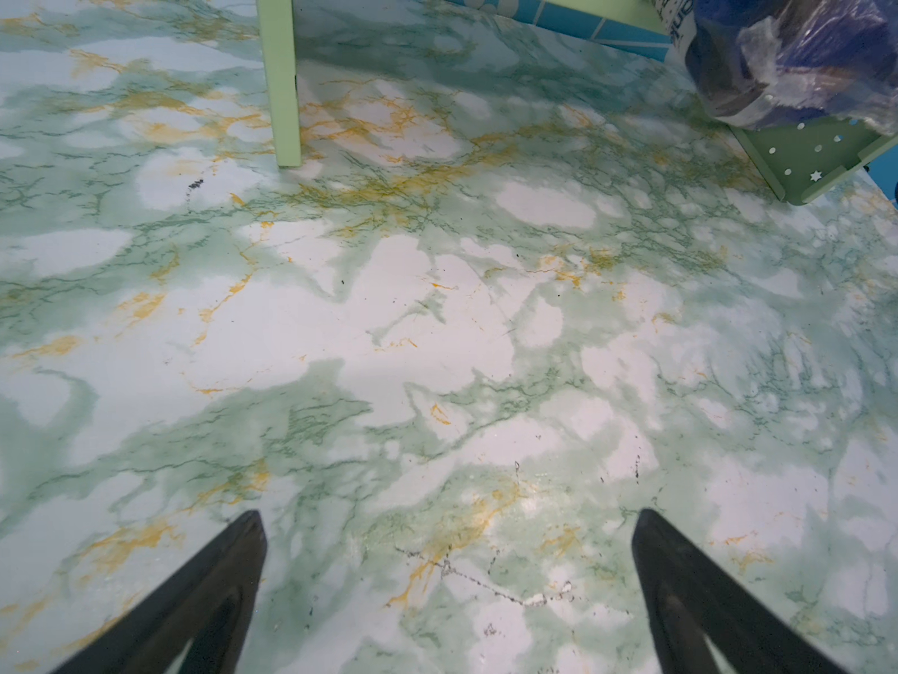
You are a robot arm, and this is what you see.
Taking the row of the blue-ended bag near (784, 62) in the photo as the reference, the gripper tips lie below it.
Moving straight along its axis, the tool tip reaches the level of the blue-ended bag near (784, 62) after 8.6 cm.
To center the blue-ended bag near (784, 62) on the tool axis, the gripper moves 11.5 cm to the right and 10.1 cm up.
